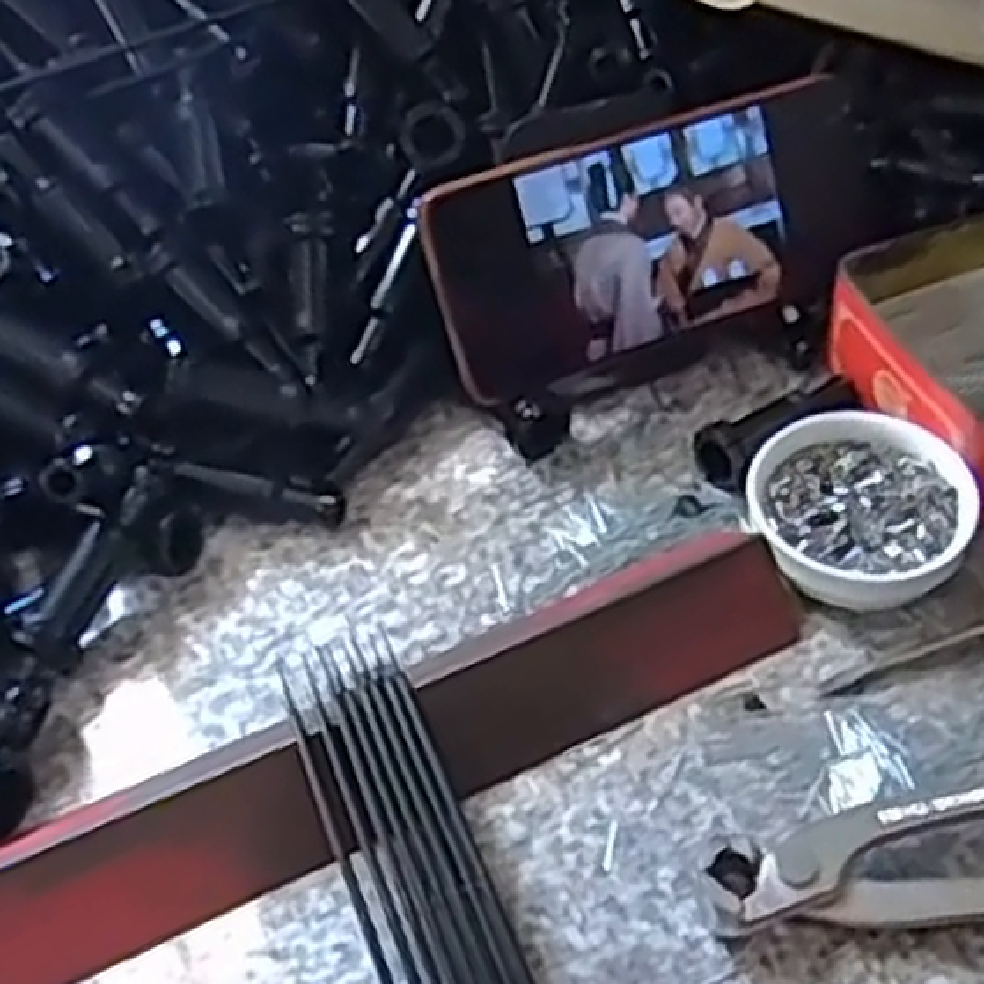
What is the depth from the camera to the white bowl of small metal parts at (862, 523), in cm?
44.0
